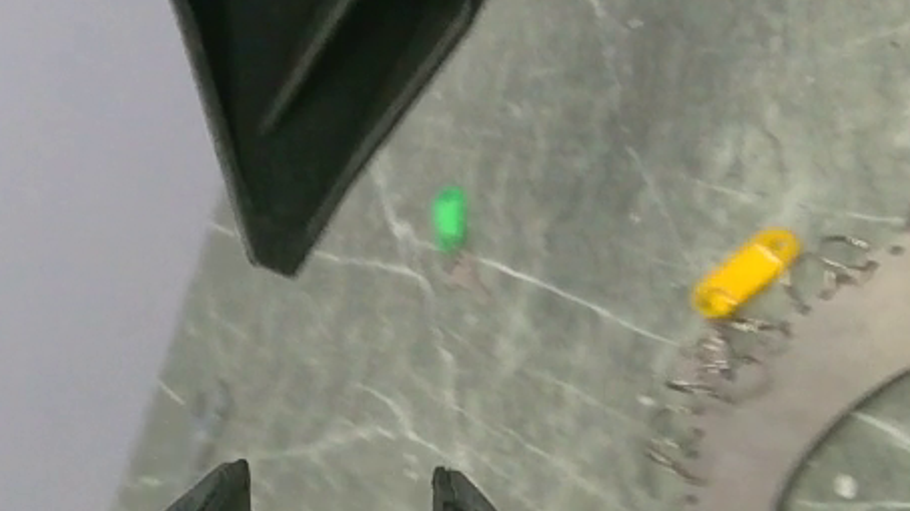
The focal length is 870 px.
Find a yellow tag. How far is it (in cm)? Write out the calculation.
Position in the image: (748, 273)
Edge pixels: (699, 311), (792, 235)
Span in pixels = sqrt((792 - 699)^2 + (311 - 235)^2) = 120 px
Physical span: about 4.9 cm
Depth = focal length * physical span / span in pixels = 870 * 4.9 / 120 = 35.5 cm
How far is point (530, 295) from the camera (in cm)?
46.5
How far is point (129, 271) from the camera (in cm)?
74.2
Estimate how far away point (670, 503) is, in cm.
36.3
